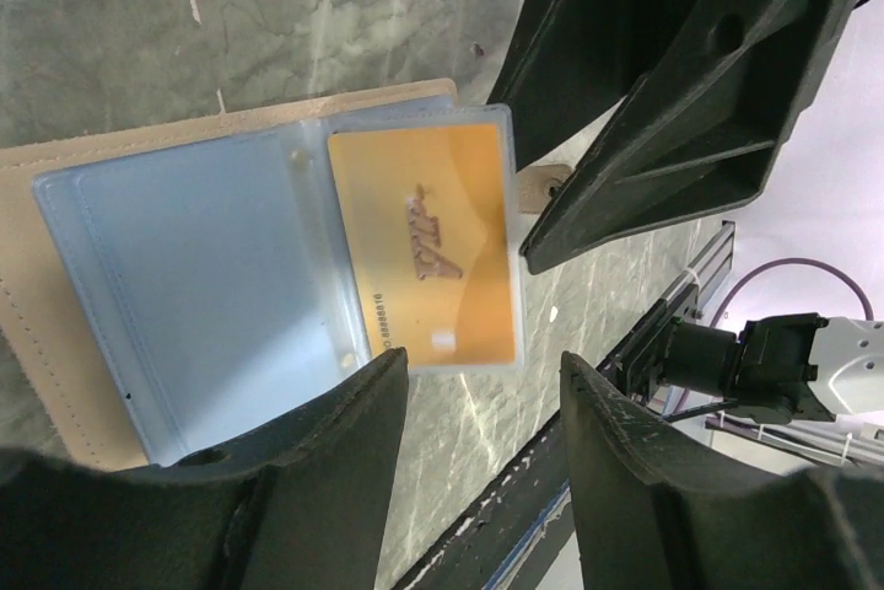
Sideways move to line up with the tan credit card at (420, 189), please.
left 2.0 cm
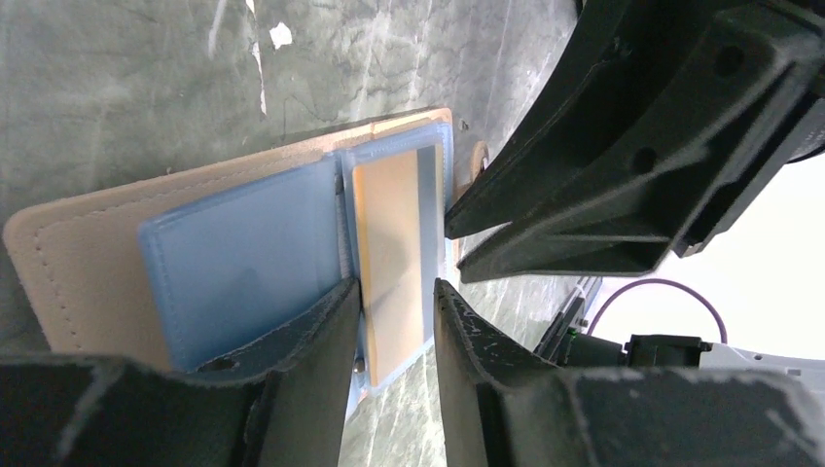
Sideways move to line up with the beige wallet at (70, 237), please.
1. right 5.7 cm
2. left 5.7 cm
2. left 5.7 cm
